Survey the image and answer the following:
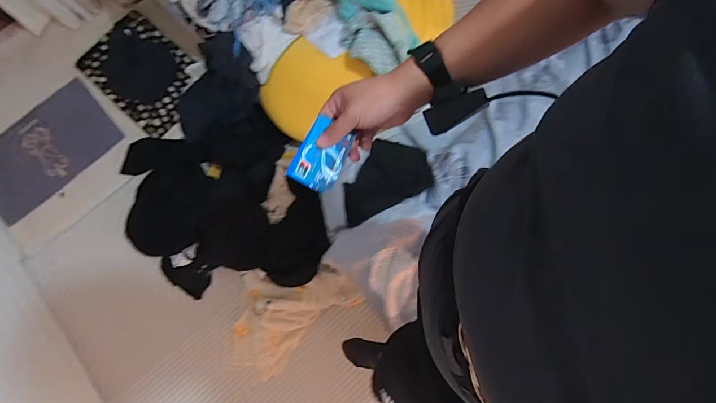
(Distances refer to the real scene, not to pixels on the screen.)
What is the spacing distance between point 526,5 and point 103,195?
68.12 inches

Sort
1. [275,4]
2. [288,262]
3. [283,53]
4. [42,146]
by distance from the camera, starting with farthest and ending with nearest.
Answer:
1. [42,146]
2. [288,262]
3. [283,53]
4. [275,4]

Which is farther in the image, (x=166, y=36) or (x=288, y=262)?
(x=166, y=36)

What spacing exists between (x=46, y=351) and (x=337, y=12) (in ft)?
5.246

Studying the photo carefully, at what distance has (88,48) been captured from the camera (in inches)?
66.84

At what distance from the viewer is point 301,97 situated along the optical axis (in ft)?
4.590

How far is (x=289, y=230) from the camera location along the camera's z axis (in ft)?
4.740

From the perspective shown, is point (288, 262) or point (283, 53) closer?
point (283, 53)

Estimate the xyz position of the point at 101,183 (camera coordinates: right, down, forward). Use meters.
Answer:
(-1.079, -0.075, 1.575)

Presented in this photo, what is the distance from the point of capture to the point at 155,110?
64.28 inches

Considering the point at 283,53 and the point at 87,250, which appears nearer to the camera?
the point at 283,53

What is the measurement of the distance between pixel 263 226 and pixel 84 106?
102.1 cm

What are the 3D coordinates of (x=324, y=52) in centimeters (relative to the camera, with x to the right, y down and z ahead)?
(-11.3, -50.1, 125.5)

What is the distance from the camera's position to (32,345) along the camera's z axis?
4.474 feet

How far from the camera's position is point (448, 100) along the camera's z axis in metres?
0.413

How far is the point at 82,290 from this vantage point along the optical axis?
1.498 meters

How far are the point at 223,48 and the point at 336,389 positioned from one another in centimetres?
128.7

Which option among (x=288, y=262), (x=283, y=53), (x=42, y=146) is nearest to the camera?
(x=283, y=53)

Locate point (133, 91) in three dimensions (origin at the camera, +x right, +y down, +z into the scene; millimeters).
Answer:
(-999, -491, 1665)

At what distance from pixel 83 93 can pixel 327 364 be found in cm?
158.0

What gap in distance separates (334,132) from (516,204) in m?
0.240

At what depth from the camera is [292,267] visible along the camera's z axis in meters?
1.423

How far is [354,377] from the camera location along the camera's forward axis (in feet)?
4.490
